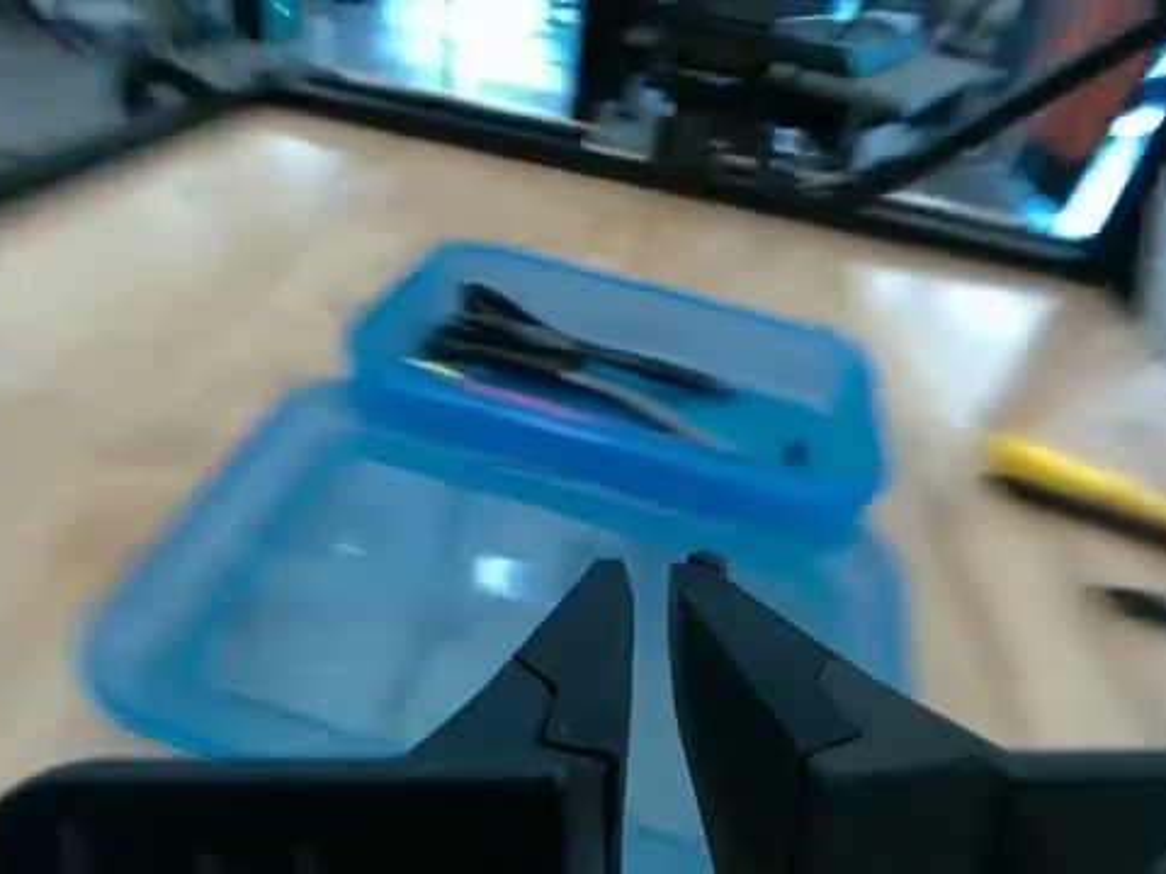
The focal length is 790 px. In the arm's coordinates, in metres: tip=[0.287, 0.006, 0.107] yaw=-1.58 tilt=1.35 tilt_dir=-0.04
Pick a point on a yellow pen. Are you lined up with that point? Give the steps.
Yellow pen: at (1038, 472)
Going straight down, the gripper lands: below the picture
Offset right in the picture ~ 0.236 m
Offset up in the picture ~ 0.230 m
Picture right, in the arm's axes = (cos(yaw), sin(yaw)) = (cos(-1.58), sin(-1.58)) = (-0.009, -1.000)
Picture up, in the arm's axes = (-sin(yaw), cos(yaw)) = (1.000, -0.009)
Move = offset right * picture right + offset up * picture up = 0.236 * (-0.009, -1.000) + 0.230 * (1.000, -0.009) = (0.228, -0.238) m
New position = tip + move = (0.287, 0.006) + (0.228, -0.238) = (0.515, -0.232) m
Length of the move = sqrt(0.228**2 + (-0.238)**2) = 0.330 m
Lined up (within 0.02 m)? 0.330 >= 0.02, so no
